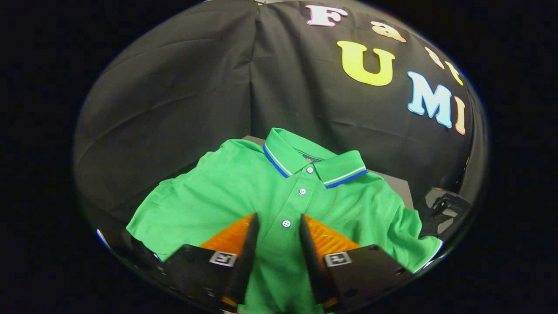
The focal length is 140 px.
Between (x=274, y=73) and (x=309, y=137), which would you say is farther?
(x=309, y=137)

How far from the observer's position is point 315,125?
716 mm

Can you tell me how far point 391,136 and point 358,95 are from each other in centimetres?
29.6

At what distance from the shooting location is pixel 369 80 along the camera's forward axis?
0.486 meters

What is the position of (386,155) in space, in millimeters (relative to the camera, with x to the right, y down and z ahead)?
(568, -46, 634)

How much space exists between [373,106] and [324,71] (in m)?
0.311

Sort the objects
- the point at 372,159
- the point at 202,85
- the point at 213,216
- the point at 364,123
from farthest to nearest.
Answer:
the point at 372,159 → the point at 364,123 → the point at 202,85 → the point at 213,216

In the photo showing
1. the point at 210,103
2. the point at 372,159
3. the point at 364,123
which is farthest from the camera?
the point at 372,159

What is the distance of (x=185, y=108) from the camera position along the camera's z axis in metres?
0.470

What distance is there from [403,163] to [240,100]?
97.2cm

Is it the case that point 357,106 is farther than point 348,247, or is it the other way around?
point 357,106

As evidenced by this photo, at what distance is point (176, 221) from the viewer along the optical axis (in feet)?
0.393

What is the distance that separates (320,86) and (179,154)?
0.774m

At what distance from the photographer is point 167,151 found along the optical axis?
19.57 inches

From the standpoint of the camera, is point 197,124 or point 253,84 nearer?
point 197,124

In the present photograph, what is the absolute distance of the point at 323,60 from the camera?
19.51 inches

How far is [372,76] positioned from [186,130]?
36.88 inches

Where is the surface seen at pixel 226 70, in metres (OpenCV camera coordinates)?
(-0.263, -0.504, 0.498)

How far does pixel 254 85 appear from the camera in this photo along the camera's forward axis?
2.031ft

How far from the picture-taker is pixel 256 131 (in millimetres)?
780

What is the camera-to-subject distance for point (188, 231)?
0.373 feet

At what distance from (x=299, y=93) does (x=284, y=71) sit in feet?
0.521

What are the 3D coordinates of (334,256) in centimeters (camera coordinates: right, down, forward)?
(3.1, 6.4, 6.3)
